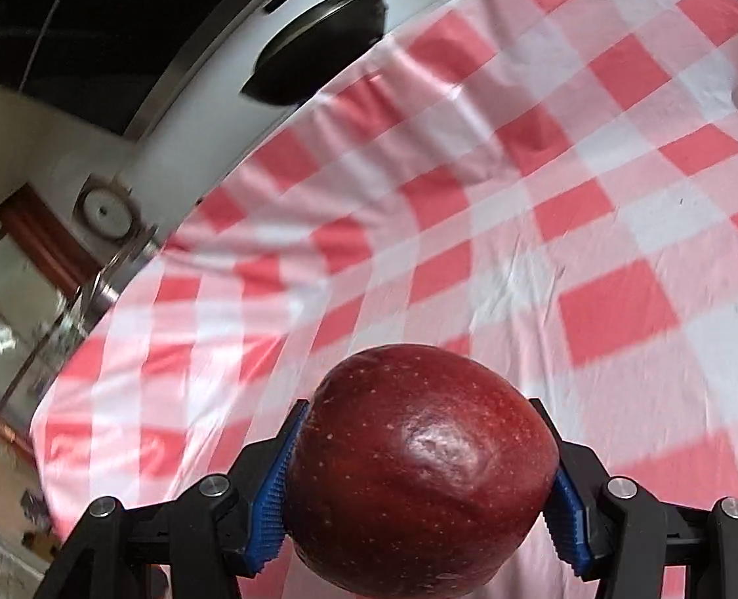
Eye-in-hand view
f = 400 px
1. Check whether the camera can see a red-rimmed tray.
No
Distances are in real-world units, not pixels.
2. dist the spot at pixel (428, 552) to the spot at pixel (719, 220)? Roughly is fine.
Roughly 217 mm
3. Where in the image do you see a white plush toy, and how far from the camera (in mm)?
I can't answer that: there isn't a white plush toy in the photo.
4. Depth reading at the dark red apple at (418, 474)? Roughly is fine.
Roughly 72 mm
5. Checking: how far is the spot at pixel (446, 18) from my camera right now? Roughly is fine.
Roughly 274 mm
